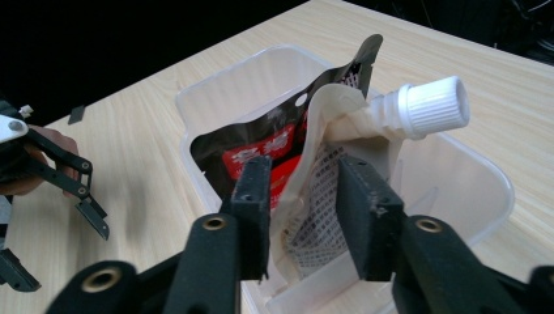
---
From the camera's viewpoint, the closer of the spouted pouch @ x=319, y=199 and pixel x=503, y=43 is the spouted pouch @ x=319, y=199.
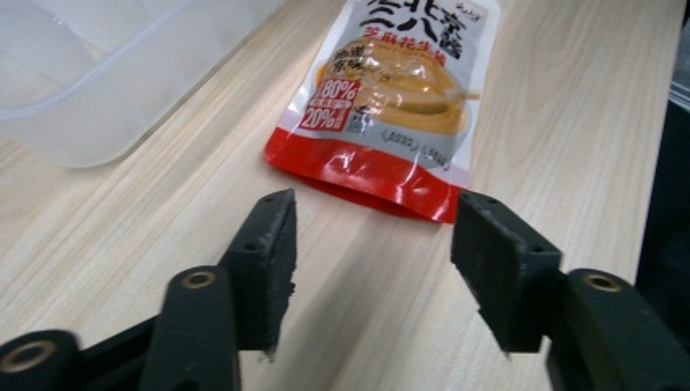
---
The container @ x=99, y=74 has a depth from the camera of 11.7 centimeters.
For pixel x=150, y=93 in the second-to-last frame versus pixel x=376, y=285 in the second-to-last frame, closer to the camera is pixel x=376, y=285 in the second-to-last frame.
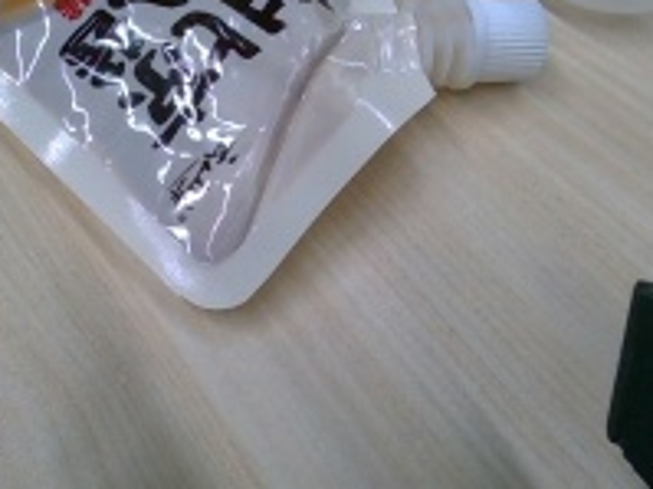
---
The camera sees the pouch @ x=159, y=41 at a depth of 14.4 centimeters.
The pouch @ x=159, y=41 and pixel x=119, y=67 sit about 1.0 centimeters from each other.
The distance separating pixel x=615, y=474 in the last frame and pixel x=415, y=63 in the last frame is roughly 8.3 centimeters.
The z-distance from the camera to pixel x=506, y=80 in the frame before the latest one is 19.9 centimeters.
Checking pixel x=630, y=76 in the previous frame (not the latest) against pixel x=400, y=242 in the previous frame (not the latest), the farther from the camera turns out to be pixel x=630, y=76 in the previous frame (not the latest).
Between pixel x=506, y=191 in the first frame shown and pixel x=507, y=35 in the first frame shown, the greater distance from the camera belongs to pixel x=507, y=35 in the first frame shown.
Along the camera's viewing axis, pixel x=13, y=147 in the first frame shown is 22.4 centimeters out.
